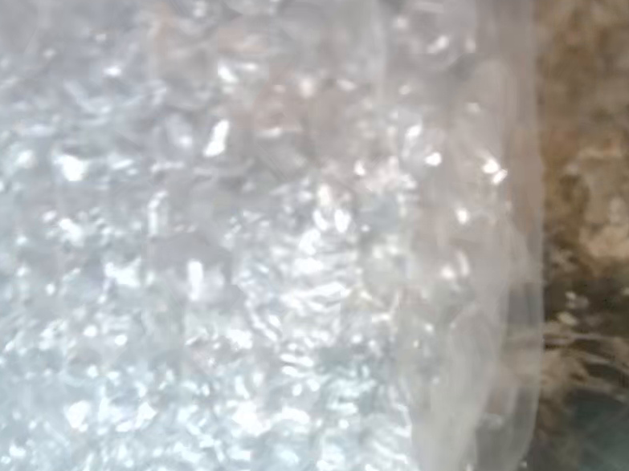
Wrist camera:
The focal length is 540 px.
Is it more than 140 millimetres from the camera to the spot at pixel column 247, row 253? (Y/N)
N
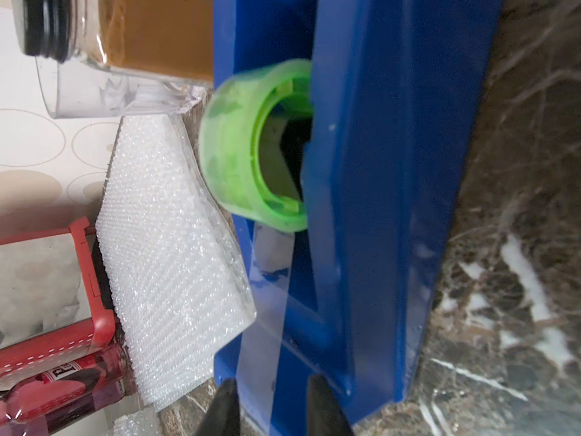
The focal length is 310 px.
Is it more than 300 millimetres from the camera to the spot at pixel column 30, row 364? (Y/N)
Y
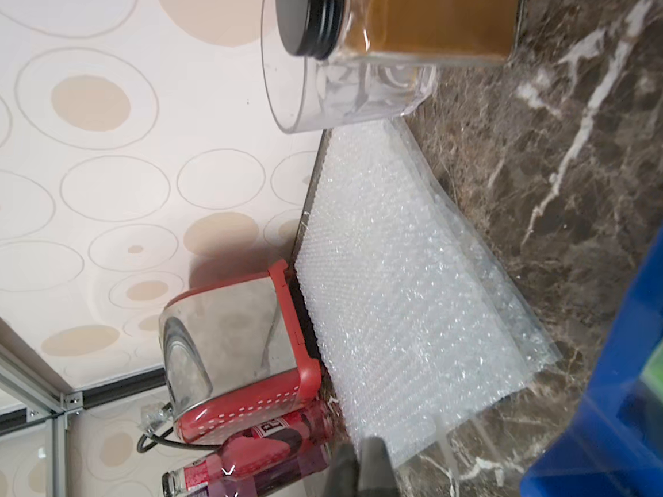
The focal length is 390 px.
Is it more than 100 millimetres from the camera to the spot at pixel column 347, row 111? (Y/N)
Y
